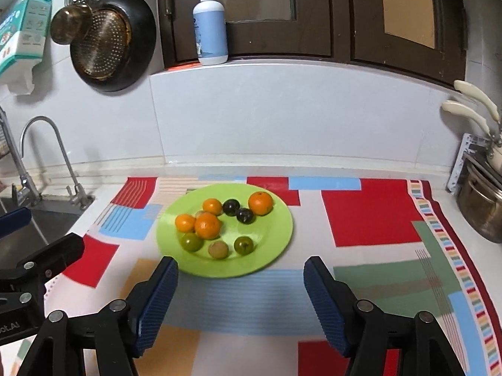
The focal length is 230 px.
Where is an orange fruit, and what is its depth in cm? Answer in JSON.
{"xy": [259, 202], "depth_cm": 37.1}
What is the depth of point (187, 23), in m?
0.373
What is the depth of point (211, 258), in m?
0.320
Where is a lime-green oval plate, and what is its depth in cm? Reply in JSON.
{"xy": [269, 231], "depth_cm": 35.2}
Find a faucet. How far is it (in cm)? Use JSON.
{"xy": [79, 197], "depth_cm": 46.0}
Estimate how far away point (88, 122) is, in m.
0.458
